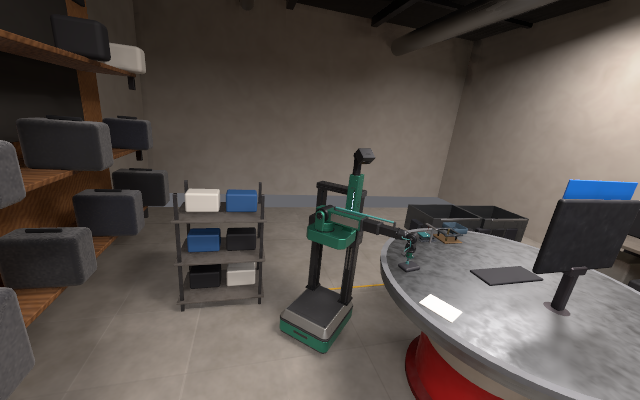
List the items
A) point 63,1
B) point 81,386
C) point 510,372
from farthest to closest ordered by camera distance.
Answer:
point 63,1 > point 81,386 > point 510,372

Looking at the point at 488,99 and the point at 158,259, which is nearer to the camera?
the point at 158,259

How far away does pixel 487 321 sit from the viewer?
4.433ft

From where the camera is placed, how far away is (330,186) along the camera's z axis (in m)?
2.235

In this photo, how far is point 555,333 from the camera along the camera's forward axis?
131.4 cm

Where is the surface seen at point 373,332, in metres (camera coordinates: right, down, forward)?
(0.495, 1.226, 2.462)

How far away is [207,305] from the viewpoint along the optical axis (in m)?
2.593

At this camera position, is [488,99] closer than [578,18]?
No

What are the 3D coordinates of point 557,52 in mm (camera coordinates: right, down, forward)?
(4205, -2612, 4712)

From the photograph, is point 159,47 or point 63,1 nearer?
point 63,1

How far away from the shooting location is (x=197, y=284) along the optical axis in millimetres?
2590

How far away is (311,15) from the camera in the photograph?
5374mm

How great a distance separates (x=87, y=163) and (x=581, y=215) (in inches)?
108.50

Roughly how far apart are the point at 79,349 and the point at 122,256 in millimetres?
1443

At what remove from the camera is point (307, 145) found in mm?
6172

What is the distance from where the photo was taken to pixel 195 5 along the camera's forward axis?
190.76 inches

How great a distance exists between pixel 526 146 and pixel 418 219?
3.003 meters

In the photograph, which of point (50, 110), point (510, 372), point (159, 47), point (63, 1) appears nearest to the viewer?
point (510, 372)

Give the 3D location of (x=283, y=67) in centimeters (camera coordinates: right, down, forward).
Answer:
(-75.9, -275.6, 553.5)

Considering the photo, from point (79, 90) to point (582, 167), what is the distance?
6.780 meters

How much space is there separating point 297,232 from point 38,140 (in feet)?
10.639

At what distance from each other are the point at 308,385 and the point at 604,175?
5231 millimetres

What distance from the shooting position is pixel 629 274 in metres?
2.468
